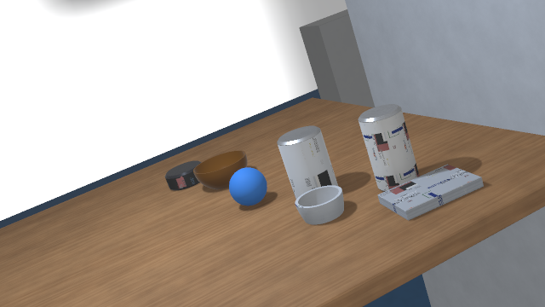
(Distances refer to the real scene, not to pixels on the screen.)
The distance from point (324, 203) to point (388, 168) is 0.111 meters.
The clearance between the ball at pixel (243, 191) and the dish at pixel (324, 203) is 0.109 meters.
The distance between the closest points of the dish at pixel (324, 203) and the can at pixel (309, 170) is 0.016 meters.
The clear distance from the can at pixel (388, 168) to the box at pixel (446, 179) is 0.005 meters.
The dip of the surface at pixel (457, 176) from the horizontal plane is 0°.
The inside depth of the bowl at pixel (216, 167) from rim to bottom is 0.043 meters.
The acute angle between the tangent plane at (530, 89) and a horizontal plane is 90°.
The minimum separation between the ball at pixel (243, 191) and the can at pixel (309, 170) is 0.052 meters.
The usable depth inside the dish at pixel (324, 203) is 0.028 meters.
